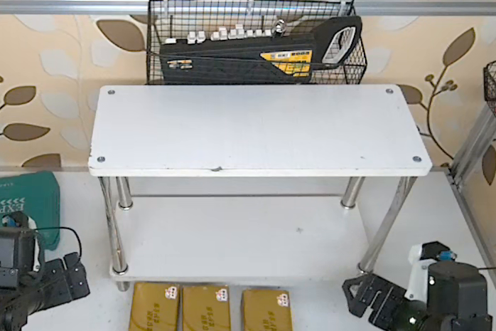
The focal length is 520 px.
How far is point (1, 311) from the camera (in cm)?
56.3
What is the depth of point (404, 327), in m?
0.716
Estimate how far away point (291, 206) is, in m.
1.076
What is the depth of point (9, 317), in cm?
57.9
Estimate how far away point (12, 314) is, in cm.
58.0
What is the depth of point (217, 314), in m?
0.921
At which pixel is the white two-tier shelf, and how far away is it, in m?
(296, 181), 1.228 m
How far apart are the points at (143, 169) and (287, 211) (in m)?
0.423
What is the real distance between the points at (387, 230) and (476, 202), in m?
0.512
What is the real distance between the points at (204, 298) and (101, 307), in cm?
20.8
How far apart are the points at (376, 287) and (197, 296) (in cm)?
31.8
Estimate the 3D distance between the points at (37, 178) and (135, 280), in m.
0.367
